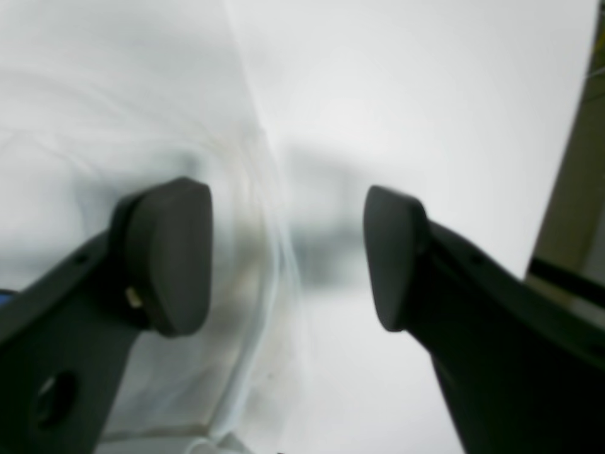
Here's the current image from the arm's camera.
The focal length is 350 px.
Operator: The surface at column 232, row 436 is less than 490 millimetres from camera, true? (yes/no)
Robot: Yes
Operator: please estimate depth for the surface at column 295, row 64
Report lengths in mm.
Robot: 166
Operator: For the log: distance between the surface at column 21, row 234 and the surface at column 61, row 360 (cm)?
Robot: 12.5
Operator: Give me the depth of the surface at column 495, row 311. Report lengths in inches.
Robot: 2.6
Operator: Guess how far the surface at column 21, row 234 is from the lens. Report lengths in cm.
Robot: 15.2
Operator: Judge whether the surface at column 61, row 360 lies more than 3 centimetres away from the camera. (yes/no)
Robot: Yes
